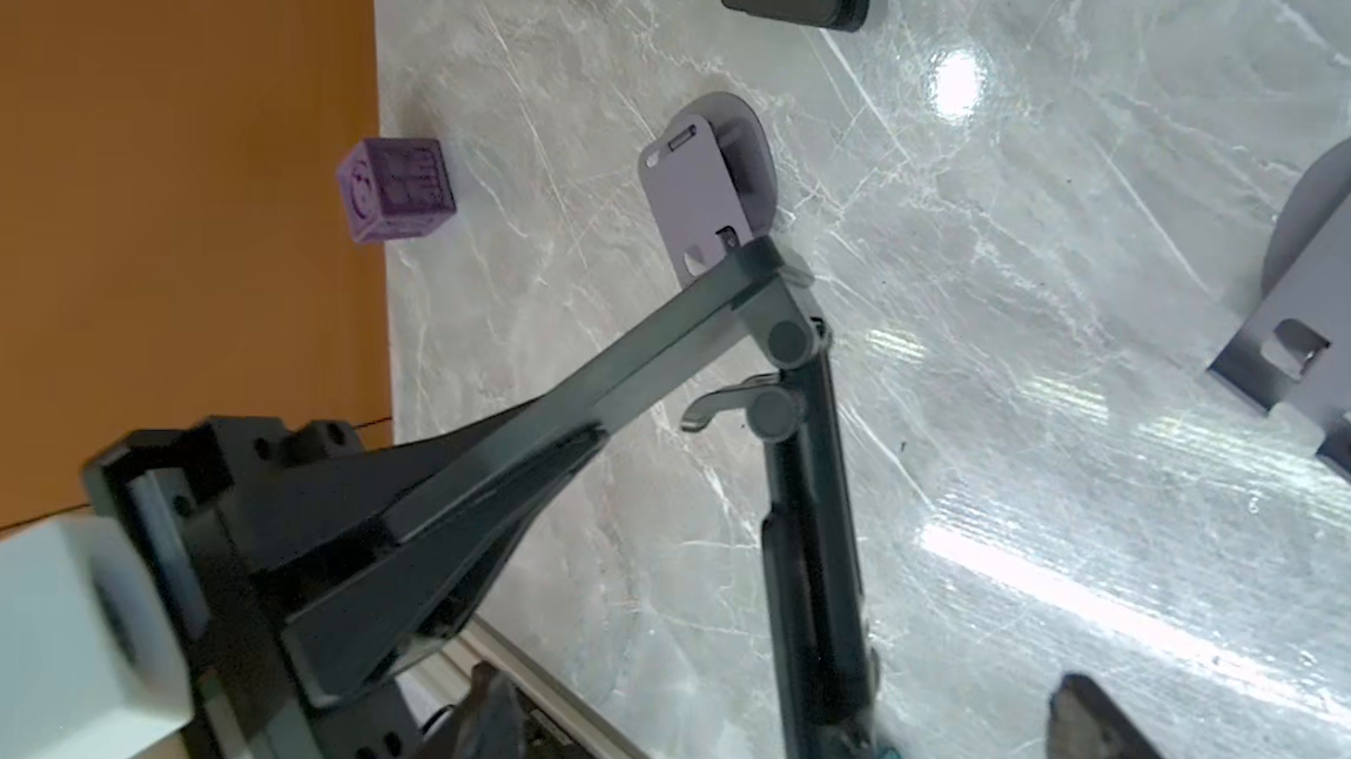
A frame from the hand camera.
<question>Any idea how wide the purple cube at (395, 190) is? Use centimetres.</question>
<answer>7.7 centimetres.</answer>
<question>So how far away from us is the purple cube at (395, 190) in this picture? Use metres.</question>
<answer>0.563 metres.</answer>
